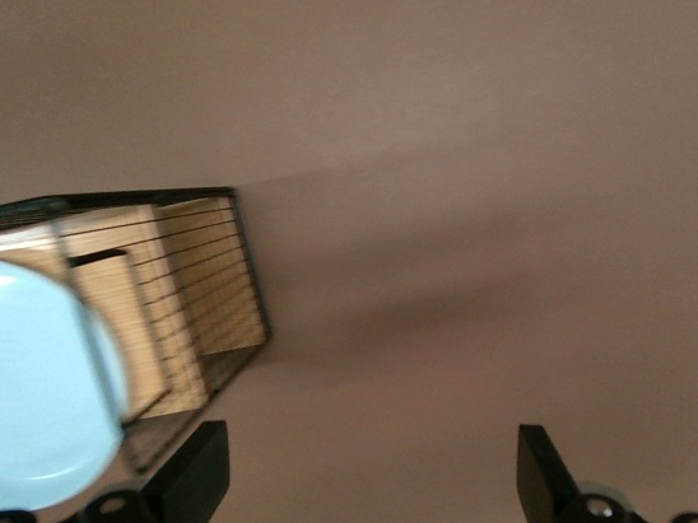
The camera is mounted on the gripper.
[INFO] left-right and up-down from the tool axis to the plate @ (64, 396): 9.0 in left; 2.3 in down
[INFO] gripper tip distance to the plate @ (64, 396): 11.6 in
